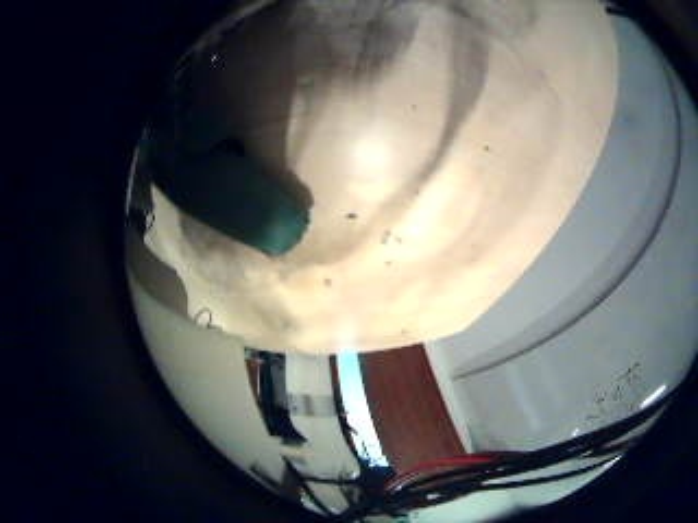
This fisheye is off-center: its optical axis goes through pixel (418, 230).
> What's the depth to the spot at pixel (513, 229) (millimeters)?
approx. 134 millimeters
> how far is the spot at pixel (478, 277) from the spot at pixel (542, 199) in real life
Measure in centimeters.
approx. 10.2 centimeters
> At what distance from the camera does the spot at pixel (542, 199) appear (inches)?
approx. 4.8 inches
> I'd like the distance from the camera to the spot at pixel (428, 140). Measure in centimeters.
approx. 6.7 centimeters
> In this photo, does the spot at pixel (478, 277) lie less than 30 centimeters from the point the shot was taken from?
yep
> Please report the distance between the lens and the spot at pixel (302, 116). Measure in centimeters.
approx. 4.4 centimeters
